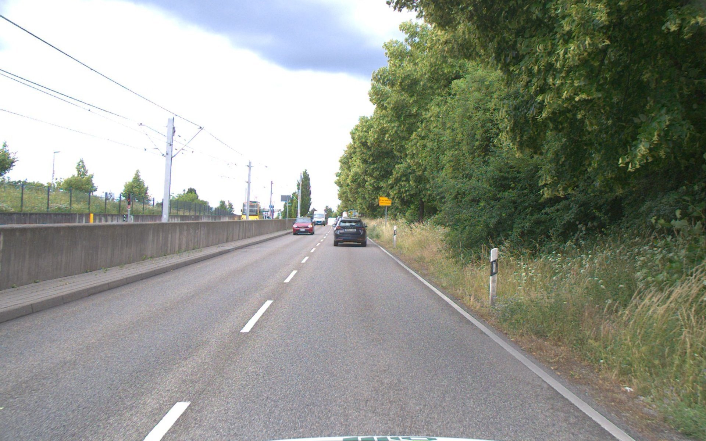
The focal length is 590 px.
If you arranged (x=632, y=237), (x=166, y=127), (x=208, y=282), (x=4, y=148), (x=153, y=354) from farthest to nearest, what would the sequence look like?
(x=4, y=148) > (x=166, y=127) > (x=208, y=282) > (x=632, y=237) > (x=153, y=354)

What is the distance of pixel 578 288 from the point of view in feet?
29.7

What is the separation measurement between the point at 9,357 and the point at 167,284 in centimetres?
700

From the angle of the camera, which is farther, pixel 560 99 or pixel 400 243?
pixel 400 243

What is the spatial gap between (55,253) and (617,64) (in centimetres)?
1057

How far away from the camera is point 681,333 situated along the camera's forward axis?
6237 mm

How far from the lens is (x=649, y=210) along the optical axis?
36.5 ft

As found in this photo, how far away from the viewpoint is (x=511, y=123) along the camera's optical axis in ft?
28.2

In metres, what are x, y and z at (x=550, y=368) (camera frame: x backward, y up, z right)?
(-6.38, -1.55, 2.06)

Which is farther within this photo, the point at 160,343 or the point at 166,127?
the point at 166,127

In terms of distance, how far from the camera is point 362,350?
707 cm

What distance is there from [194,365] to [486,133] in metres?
12.7

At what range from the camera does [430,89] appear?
2129cm

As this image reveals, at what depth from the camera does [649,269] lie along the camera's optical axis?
341 inches

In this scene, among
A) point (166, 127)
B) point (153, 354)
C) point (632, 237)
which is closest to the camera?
point (153, 354)

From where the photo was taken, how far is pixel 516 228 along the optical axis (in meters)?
15.4

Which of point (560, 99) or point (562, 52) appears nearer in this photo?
point (562, 52)

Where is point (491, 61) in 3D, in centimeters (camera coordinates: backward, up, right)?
(-837, 209, 187)

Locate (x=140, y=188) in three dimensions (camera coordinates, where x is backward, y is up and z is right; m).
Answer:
(-67.77, 3.11, -24.93)

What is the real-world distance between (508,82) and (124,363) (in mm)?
6089

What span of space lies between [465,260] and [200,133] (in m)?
24.1

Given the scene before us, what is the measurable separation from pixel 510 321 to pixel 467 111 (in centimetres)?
999

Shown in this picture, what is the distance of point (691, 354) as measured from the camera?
530cm
